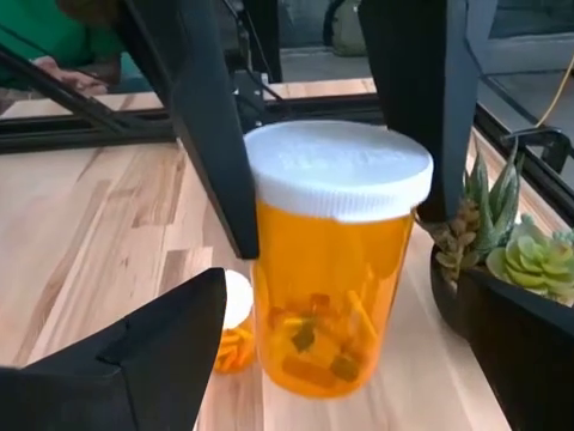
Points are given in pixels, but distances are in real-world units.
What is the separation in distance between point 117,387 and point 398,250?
5.8 cm

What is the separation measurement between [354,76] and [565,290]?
288.3cm

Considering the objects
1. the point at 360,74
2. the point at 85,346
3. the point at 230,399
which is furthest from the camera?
the point at 360,74

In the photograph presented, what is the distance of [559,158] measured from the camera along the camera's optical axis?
0.46 meters

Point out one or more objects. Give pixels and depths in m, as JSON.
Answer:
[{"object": "plant", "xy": [519, 256], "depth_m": 0.249}]

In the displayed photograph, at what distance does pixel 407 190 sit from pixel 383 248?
0.01 m

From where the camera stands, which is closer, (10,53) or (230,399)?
(230,399)

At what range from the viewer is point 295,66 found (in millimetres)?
3082

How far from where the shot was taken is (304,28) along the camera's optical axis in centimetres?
337.9

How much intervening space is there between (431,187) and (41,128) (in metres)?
0.64

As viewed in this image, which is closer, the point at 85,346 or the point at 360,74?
the point at 85,346

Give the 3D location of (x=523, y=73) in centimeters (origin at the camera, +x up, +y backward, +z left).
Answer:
(109.2, -284.6, -181.8)

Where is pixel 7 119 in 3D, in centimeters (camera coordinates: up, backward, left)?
(14.3, -59.8, 41.4)

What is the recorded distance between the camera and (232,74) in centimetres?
51.9

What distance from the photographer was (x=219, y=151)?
0.08m

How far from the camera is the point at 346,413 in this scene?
0.26m

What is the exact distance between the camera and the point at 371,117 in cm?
55.6

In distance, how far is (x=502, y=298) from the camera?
81 millimetres
